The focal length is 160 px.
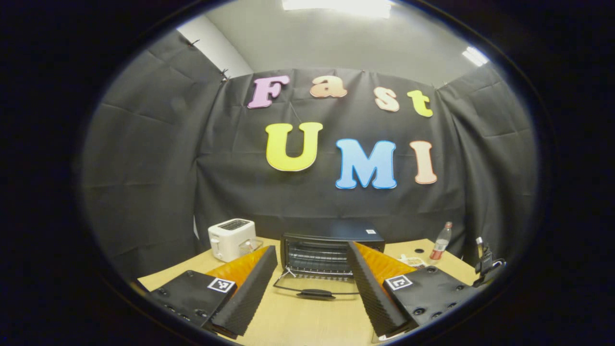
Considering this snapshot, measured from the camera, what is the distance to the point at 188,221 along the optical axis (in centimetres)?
72.8

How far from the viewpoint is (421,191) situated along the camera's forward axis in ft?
2.466

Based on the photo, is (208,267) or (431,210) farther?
(431,210)

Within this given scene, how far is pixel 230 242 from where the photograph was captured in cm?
49.8

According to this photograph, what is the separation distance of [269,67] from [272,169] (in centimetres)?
216.0

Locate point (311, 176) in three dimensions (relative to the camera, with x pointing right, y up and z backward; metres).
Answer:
(0.021, 0.005, -0.854)

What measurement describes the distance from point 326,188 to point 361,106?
0.650m

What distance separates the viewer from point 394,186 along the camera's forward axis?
31.05 inches

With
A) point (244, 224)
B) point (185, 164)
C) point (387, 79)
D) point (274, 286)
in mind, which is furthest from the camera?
point (387, 79)

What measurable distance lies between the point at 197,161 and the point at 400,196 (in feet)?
4.470

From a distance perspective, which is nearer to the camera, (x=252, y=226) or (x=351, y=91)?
(x=252, y=226)

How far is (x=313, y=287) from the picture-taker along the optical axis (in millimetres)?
398

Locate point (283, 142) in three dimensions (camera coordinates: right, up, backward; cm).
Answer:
(-14.7, 23.3, -88.5)

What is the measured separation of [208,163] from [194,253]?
74.1 cm

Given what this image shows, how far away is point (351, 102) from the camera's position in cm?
87.9

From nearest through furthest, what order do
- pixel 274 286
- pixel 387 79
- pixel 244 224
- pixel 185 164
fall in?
pixel 274 286
pixel 244 224
pixel 185 164
pixel 387 79

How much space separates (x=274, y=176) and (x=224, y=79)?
1152mm

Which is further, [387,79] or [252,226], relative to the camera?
[387,79]

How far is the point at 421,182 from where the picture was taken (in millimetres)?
760

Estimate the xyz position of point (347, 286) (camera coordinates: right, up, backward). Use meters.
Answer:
(0.138, -0.435, -0.394)

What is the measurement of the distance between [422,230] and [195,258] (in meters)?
1.254

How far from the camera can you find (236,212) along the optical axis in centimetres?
87.0

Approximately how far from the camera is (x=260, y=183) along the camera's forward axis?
2.860ft
